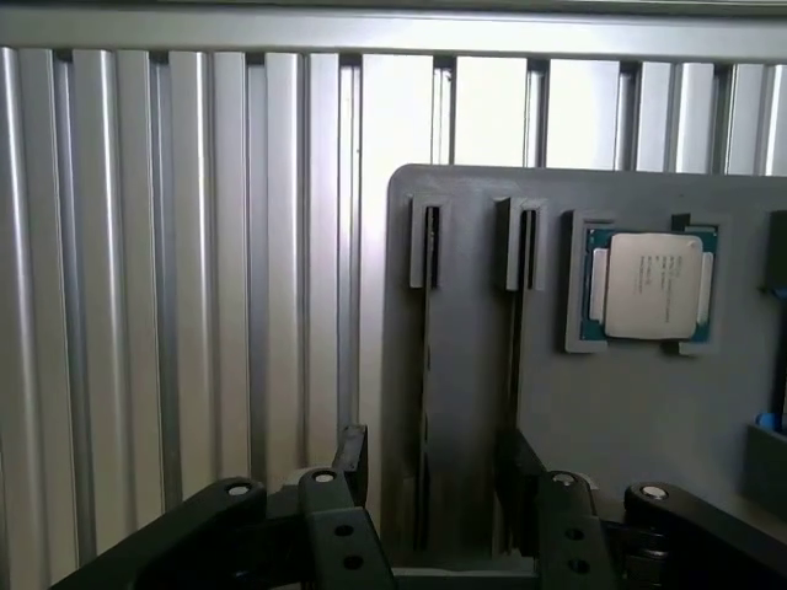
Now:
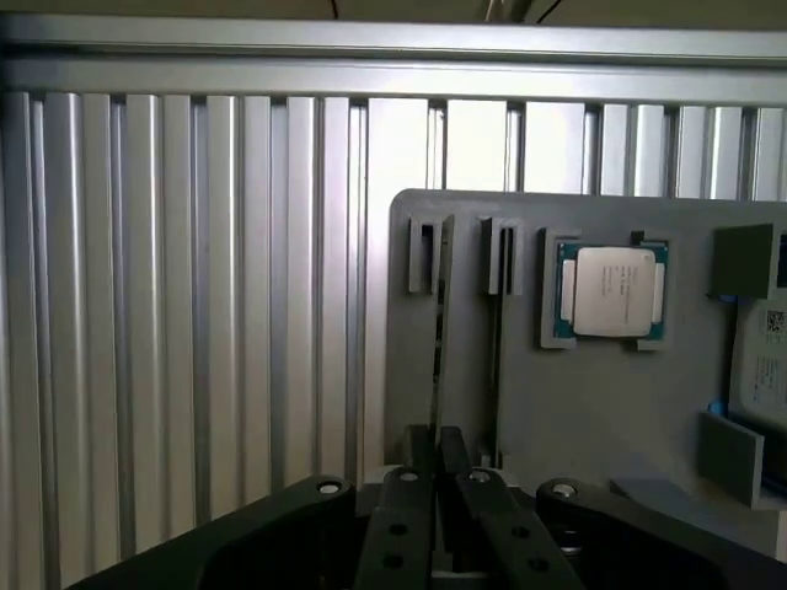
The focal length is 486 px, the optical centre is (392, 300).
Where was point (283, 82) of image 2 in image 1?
[260, 36]
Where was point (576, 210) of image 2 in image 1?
[608, 190]
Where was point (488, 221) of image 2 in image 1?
[505, 203]
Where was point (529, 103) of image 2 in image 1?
[553, 61]
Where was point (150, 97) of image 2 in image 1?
[101, 53]
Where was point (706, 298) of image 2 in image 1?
[759, 292]
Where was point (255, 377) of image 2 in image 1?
[231, 385]
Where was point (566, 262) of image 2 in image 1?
[597, 251]
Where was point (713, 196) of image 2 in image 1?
[769, 171]
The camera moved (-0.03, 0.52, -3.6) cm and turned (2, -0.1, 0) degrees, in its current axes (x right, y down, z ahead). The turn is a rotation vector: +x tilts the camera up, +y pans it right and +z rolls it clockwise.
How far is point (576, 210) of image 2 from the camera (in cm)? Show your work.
In image 1: (608, 190)
Lens distortion: small
Corrected for the turn = (608, 190) rotated by (-2, 0.1, 0) degrees = (607, 208)
Disparity in x = 607 - 576 = 31 px
Pixels from centre = 607 - 392 = 215 px
Depth = (focal length · move right - pixels from centre · move ahead) / disparity = (486 · (-0.03) - 215 · (-3.6)) / 31 = (-14.58 - (-774)) / 31 = 759.42 / 31 = 24.5 cm
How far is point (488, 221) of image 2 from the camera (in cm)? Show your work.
In image 1: (505, 203)
Lens distortion: small
Corrected for the turn = (505, 203) rotated by (-2, 0.1, 0) degrees = (505, 220)
Disparity in x = 505 - 488 = 17 px
Pixels from centre = 505 - 392 = 113 px
Depth = (focal length · move right - pixels from centre · move ahead) / disparity = (486 · (-0.03) - 113 · (-3.6)) / 17 = (-14.58 - (-406.8)) / 17 = 392.22 / 17 = 23.1 cm
